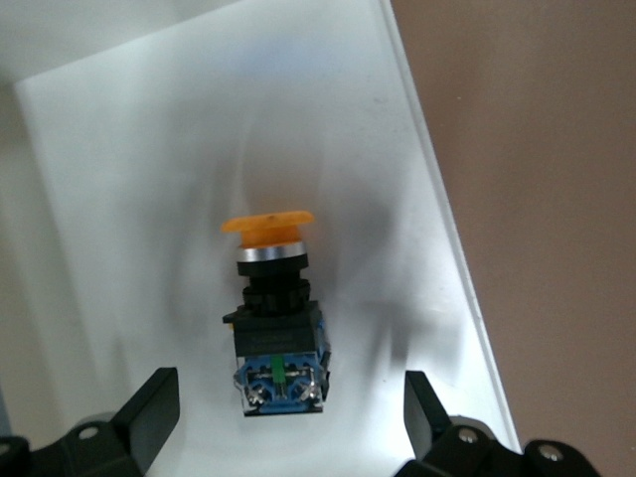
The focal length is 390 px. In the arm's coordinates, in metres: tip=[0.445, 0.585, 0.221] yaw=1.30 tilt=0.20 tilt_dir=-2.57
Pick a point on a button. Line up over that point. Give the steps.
Button: at (276, 318)
Spot straight below the gripper: (295, 380)
Error right in the picture ≈ -0.005 m
Error up in the picture ≈ 0.028 m
Picture right, in the arm's axes = (cos(yaw), sin(yaw)) = (cos(1.30), sin(1.30)) = (0.267, 0.964)
Picture up, in the arm's axes = (-sin(yaw), cos(yaw)) = (-0.964, 0.267)
Move = error right × picture right + error up × picture up = -0.005 × (0.267, 0.964) + 0.028 × (-0.964, 0.267) = (-0.028, 0.003) m
Target = tip + move = (0.445, 0.585) + (-0.028, 0.003) = (0.417, 0.588) m
Length of the move = √((-0.028)² + 0.003²) = 0.028 m
Already lined up (within 0.02 m)? 0.028 ≥ 0.02, so no
